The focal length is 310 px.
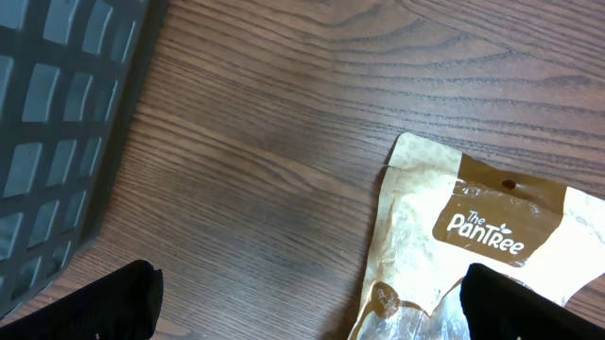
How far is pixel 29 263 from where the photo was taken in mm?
166

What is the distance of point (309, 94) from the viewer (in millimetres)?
219

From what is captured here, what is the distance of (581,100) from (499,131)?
5.5 cm

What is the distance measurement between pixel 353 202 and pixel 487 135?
10.4 cm

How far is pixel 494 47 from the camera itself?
0.670ft

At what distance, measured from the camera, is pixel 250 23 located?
0.711 feet

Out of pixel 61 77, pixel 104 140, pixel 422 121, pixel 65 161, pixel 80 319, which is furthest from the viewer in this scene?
pixel 422 121

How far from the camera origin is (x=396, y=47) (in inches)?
8.27

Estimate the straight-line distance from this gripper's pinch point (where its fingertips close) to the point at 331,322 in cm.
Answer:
16.8

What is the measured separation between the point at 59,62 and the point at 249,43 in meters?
0.117

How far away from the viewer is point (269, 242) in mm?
235

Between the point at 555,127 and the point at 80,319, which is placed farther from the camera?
the point at 555,127

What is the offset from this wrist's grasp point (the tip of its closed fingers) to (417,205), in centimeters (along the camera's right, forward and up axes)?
(7.5, 10.5, 1.1)

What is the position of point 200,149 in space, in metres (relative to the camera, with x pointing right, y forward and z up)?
(-0.078, 0.231, 0.016)

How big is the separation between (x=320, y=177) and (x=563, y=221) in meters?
0.159

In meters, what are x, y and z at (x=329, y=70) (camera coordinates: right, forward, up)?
(0.018, 0.216, 0.071)

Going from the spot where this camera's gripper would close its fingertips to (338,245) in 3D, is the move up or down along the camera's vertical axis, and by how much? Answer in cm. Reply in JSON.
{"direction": "down", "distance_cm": 2.2}

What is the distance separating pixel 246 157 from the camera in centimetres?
22.9

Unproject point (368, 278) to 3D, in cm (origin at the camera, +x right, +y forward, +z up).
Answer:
(4.5, 21.4, -7.5)

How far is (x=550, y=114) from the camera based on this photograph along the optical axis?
206 mm

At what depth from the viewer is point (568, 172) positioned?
209 millimetres

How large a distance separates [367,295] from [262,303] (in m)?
0.084

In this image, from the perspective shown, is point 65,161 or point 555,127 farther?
point 555,127

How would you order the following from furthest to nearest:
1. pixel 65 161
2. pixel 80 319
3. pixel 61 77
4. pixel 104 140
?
pixel 104 140
pixel 65 161
pixel 61 77
pixel 80 319

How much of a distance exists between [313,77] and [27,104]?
0.156 metres

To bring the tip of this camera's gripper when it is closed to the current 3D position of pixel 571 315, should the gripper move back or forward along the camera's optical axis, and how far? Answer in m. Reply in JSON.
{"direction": "back", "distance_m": 0.033}

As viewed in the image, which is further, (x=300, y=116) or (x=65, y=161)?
(x=300, y=116)
